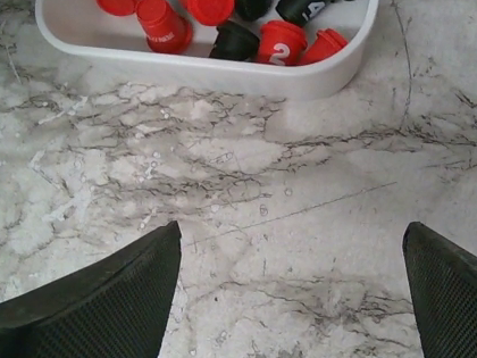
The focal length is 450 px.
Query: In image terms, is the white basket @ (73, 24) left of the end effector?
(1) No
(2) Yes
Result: (2) Yes
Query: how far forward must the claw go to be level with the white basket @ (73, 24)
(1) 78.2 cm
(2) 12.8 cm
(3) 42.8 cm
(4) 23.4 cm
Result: (4) 23.4 cm
